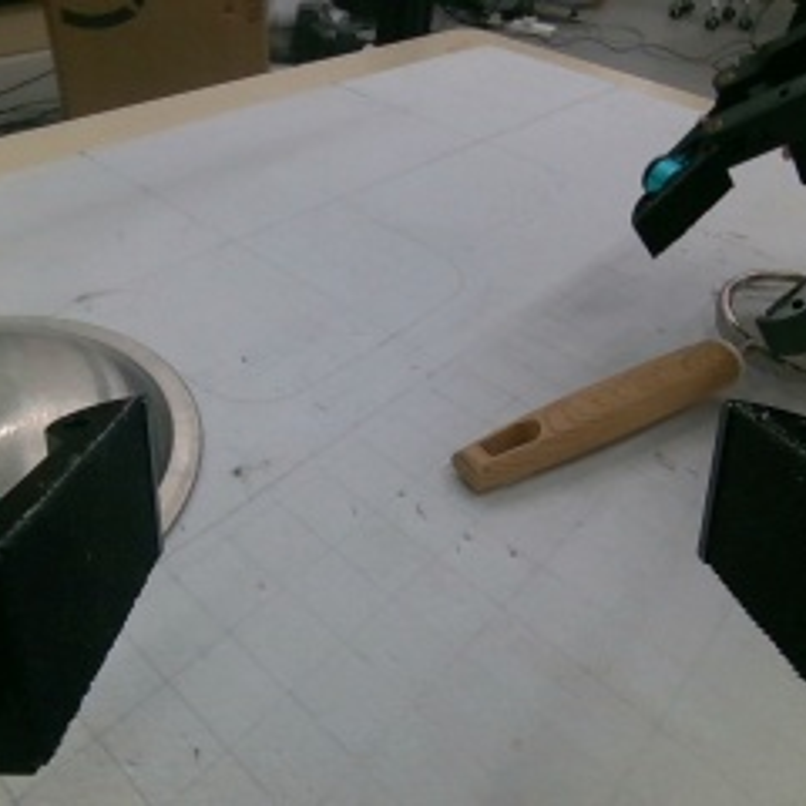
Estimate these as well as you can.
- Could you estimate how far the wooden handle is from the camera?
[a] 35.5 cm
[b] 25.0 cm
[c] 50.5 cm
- b
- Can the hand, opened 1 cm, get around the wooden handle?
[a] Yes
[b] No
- b
